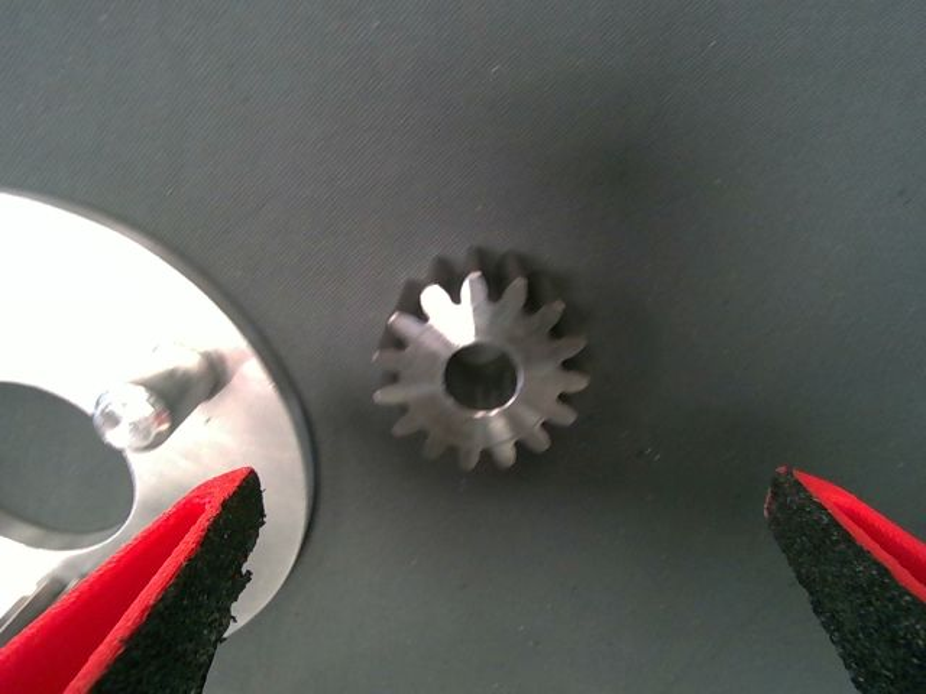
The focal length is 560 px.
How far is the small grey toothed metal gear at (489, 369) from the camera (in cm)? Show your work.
Physical span: about 3.4 cm
Endpoints: (393, 373), (566, 367)
Span in pixels = sqrt((566 - 393)^2 + (373 - 367)^2) = 173 px
Depth = focal length * physical span / span in pixels = 560 * 3.4 / 173 = 11.0 cm
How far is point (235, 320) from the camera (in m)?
0.124
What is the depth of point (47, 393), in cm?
13.3
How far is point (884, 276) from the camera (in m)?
0.126
